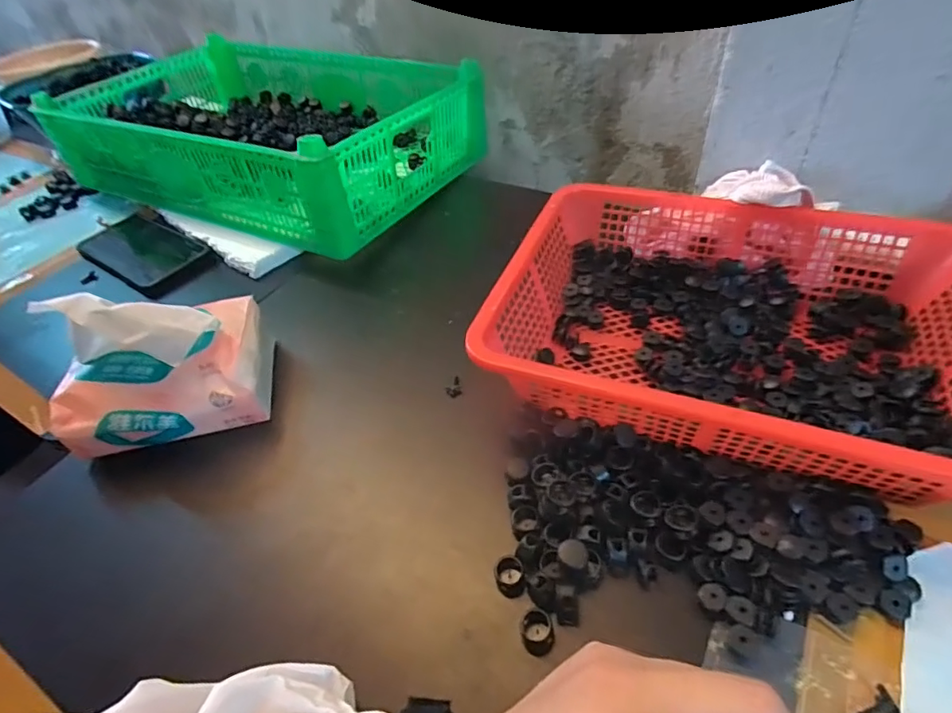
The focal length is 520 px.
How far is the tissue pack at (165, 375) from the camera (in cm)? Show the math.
Endpoints: (49, 398), (271, 398)
Physical size ≈ 16.1 cm
Size in the image = 271 - 49 = 222 px
Distance from the camera = focal length · physical size / size in the image = 520 · 16.1 / 222 = 37.7 cm
